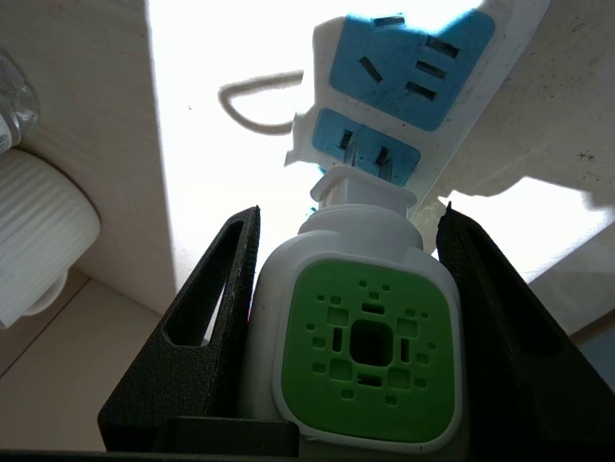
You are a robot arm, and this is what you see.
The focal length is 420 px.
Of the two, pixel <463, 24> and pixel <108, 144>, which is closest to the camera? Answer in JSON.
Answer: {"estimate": "pixel <463, 24>"}
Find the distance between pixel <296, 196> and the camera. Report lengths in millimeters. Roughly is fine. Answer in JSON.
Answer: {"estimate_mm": 210}
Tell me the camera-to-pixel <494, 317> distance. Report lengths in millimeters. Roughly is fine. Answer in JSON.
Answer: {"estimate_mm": 79}
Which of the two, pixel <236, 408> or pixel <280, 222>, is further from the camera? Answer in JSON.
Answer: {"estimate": "pixel <280, 222>"}
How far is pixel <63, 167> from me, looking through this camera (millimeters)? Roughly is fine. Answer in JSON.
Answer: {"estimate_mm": 297}
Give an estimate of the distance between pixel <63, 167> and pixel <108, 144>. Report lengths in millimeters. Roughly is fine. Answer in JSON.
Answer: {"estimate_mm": 73}
